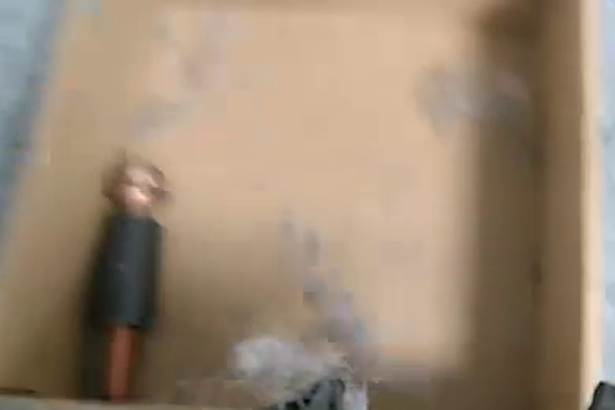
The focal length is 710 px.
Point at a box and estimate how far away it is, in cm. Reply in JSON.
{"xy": [566, 172], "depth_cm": 22.2}
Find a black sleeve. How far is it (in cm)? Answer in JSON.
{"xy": [125, 275], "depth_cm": 21.6}
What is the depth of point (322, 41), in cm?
26.8
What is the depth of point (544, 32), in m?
0.263
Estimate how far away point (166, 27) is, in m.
0.266
